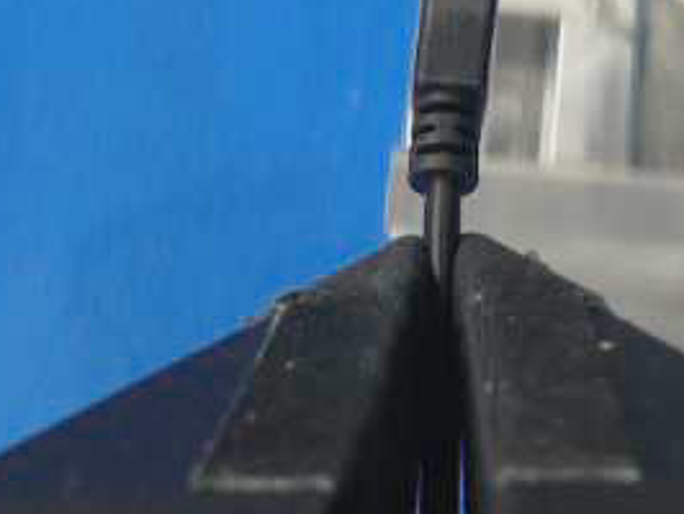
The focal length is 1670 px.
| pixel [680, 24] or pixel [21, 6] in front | pixel [680, 24] |
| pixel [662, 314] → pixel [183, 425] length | 4.8 inches |
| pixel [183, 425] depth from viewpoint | 3.7 inches |
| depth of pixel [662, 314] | 8.1 inches |
